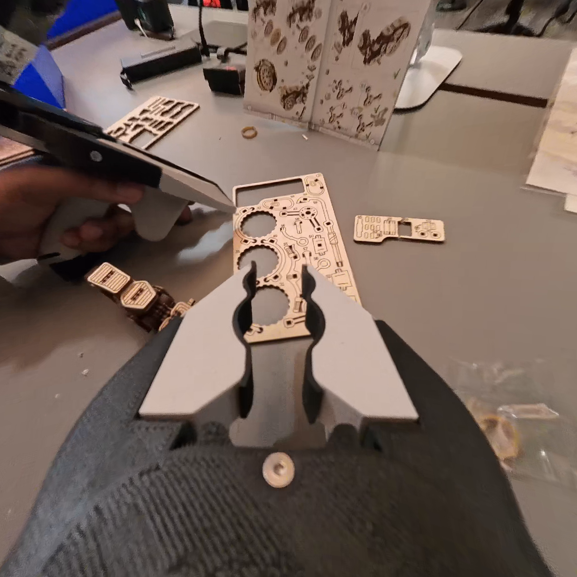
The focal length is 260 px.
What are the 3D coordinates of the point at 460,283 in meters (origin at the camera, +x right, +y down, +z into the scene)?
(0.121, -0.004, 0.189)

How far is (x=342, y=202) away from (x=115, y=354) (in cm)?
22.1

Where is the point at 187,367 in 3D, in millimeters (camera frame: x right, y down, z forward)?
(-29, 23, 74)

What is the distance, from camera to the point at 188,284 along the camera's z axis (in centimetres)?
20.9

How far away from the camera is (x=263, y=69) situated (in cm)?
28.6

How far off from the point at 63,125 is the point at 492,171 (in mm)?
332

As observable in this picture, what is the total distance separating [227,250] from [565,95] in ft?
1.29

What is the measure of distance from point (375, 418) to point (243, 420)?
0.11m

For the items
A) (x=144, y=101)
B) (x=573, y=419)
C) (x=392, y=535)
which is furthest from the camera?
(x=144, y=101)

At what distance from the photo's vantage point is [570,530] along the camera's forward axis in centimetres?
12.1

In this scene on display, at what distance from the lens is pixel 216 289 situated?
0.11m

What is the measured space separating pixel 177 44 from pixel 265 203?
425 mm

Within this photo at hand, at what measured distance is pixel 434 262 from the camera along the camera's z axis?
7.86 inches

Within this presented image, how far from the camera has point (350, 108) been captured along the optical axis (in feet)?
0.89

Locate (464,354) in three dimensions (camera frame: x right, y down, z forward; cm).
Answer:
(10.7, 4.1, 16.4)

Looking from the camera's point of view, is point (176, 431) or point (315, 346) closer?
point (176, 431)

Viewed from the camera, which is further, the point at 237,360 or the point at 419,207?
the point at 419,207

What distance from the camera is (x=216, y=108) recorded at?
0.36m

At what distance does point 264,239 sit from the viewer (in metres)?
0.22

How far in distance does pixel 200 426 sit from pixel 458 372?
156 mm

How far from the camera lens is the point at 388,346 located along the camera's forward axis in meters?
0.08

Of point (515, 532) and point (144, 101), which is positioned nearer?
point (515, 532)

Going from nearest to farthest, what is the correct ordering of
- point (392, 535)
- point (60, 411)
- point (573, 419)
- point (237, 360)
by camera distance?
point (392, 535), point (237, 360), point (573, 419), point (60, 411)
